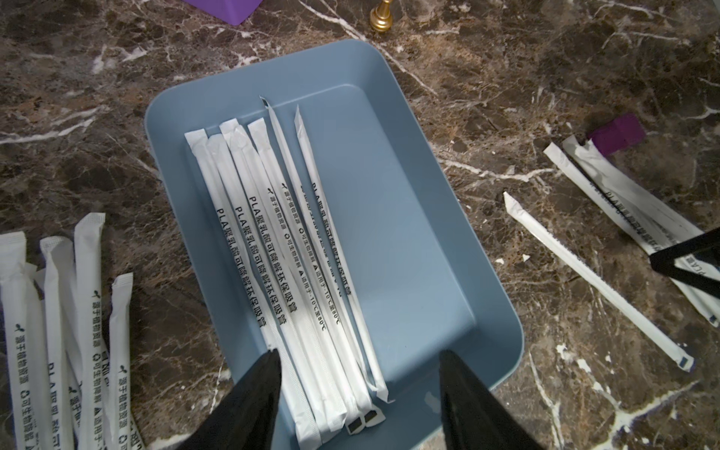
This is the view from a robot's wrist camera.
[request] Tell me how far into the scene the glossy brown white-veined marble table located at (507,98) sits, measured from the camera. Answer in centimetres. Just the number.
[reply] 28.2
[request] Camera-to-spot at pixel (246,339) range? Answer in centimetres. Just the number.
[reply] 17.7
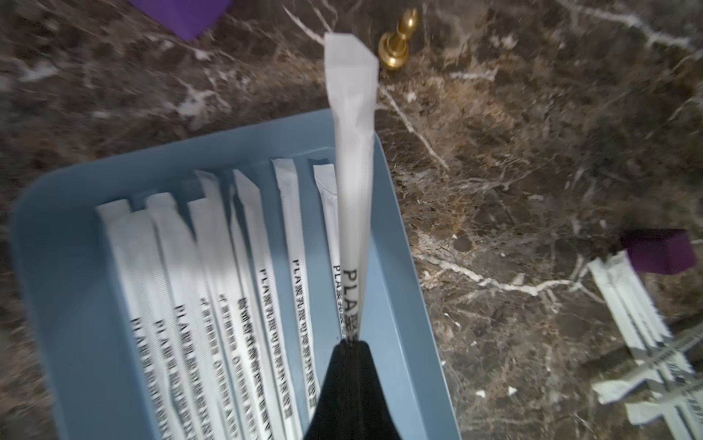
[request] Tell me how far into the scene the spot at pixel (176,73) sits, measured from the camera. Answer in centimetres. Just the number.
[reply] 16.8
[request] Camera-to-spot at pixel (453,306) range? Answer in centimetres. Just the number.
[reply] 19.4
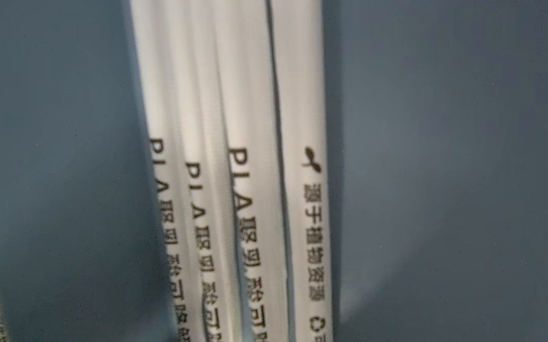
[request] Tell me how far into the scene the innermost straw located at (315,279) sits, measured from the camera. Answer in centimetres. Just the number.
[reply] 7.9
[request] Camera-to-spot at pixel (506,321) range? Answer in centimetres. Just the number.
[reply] 6.5
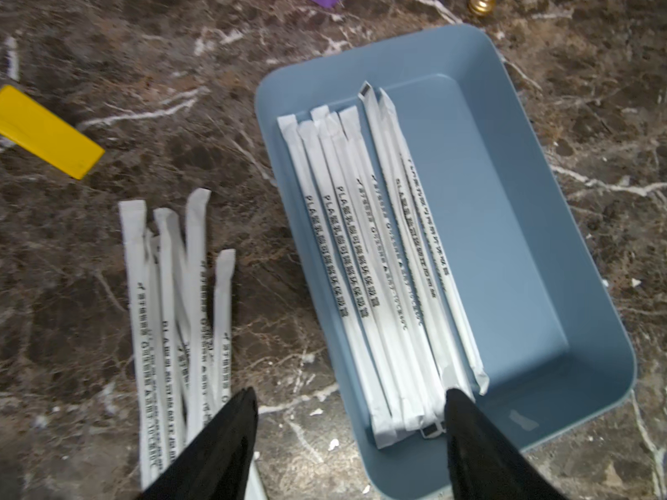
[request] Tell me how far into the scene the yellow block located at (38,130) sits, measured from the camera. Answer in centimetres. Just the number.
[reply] 20.0
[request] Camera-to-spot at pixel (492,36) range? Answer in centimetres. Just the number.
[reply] 25.6
